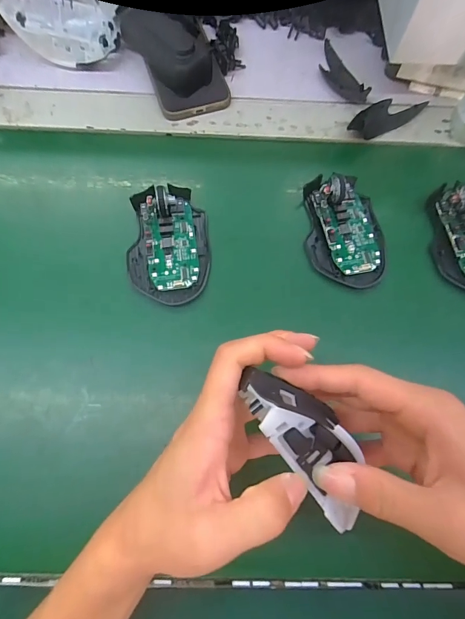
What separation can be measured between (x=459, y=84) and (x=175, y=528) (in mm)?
501

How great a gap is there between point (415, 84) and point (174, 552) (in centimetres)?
49.9

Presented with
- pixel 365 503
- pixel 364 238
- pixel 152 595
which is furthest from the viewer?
pixel 364 238

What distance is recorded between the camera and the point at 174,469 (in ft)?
0.597

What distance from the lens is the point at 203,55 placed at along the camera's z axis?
1.243 feet

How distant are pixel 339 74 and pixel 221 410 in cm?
41.4

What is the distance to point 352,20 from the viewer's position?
43.9 cm

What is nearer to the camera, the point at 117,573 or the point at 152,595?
the point at 117,573

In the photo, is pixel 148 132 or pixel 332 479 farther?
pixel 148 132

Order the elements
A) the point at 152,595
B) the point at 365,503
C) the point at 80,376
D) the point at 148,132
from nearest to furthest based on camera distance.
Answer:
1. the point at 365,503
2. the point at 152,595
3. the point at 80,376
4. the point at 148,132

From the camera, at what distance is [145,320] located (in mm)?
319

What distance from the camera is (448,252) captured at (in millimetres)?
347

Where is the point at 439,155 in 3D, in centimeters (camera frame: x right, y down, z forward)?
(23.1, -17.2, 40.2)

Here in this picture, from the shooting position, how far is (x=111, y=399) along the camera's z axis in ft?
0.970

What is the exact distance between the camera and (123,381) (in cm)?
30.2

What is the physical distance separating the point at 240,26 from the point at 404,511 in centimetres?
51.3

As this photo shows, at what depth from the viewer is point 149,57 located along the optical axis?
38.8cm

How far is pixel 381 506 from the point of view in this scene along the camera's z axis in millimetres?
172

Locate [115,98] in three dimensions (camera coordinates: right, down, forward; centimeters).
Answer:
(-12.7, -23.0, 39.1)

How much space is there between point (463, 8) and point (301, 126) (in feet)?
0.527

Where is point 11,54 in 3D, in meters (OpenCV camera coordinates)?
(-0.253, -0.291, 0.410)

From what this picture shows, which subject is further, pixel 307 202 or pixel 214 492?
pixel 307 202

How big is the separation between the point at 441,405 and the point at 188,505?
5.25 inches
